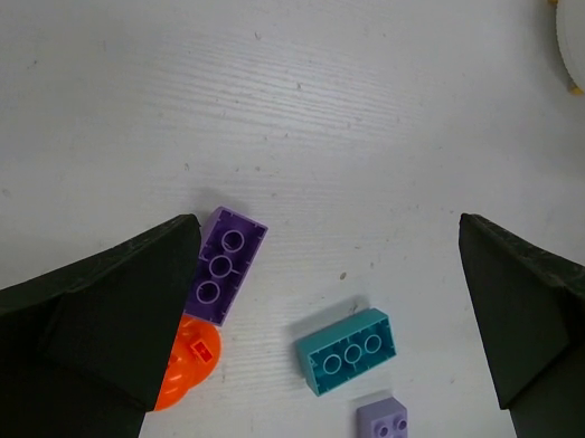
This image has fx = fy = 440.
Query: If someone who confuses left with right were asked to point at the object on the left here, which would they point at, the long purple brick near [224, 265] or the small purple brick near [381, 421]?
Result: the small purple brick
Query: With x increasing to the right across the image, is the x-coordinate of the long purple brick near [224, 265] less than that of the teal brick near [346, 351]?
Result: yes
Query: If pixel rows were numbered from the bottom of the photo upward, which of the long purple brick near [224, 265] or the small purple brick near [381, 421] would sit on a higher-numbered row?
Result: the long purple brick
